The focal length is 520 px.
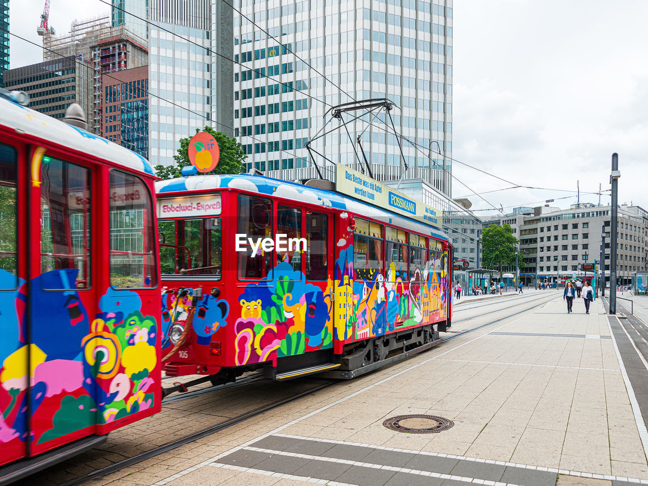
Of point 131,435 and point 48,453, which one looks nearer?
point 48,453

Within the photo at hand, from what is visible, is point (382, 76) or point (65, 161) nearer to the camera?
point (65, 161)

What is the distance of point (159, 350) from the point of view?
5319mm

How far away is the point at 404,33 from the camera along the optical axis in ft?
223

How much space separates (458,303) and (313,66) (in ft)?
139

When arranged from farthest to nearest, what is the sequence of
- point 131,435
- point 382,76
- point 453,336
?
point 382,76
point 453,336
point 131,435

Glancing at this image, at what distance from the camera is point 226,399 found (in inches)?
310

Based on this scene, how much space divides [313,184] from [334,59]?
62.2m

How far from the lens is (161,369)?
5.59m

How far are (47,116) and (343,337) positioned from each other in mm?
5699

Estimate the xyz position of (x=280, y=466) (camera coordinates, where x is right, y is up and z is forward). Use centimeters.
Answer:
(-42, -215, 503)

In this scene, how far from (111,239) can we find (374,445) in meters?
3.45

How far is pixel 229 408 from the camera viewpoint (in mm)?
7360

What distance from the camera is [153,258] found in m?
5.31

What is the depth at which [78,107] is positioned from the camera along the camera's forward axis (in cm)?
501

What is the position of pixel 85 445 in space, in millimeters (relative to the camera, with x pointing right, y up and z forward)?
(-1980, -1676, 4344)

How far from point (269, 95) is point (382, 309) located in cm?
6513

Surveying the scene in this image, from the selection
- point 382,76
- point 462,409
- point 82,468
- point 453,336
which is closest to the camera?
point 82,468

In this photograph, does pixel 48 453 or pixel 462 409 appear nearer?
pixel 48 453

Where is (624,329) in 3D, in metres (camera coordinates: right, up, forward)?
(11.35, -3.26, 19.68)

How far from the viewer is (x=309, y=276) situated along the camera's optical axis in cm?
787

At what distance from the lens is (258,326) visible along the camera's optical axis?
683 centimetres

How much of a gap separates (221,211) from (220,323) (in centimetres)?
142
